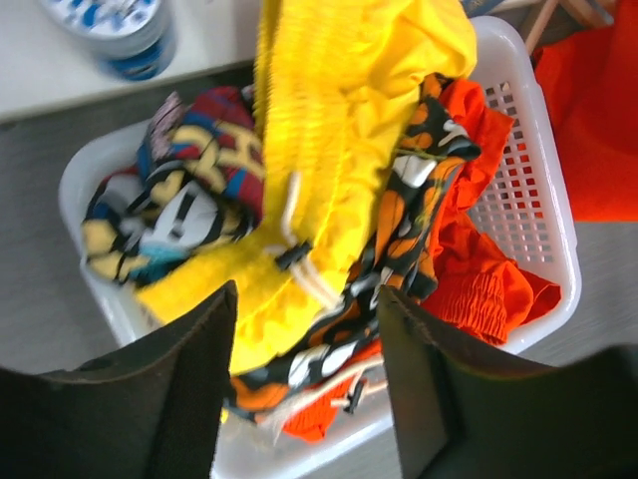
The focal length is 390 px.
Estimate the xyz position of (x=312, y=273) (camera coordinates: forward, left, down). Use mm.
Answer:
(215, 4, 18)

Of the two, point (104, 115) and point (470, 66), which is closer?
point (470, 66)

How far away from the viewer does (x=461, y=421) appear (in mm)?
67

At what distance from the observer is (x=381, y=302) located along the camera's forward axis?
0.449 feet

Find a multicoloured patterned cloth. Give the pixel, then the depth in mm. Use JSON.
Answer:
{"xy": [189, 190], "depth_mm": 198}

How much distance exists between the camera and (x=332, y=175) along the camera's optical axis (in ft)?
0.74

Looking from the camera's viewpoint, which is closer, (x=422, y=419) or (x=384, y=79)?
(x=422, y=419)

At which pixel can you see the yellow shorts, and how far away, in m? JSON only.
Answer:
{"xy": [339, 120], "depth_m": 0.231}

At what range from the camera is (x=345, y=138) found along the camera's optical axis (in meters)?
0.23

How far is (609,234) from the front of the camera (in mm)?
485

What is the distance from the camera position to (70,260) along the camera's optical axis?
0.32 meters

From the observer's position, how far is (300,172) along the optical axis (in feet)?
0.74

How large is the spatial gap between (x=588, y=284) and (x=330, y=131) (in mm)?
434

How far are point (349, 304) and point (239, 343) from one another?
0.230 ft

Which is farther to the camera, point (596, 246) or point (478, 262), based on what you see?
point (596, 246)

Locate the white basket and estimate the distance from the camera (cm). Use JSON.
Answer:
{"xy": [538, 170], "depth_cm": 32.3}

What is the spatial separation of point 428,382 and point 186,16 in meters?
0.29

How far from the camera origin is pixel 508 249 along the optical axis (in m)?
0.38

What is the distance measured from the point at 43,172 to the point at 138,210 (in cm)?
16.3

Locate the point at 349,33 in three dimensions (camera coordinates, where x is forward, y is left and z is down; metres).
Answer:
(0.231, -0.018, -0.124)
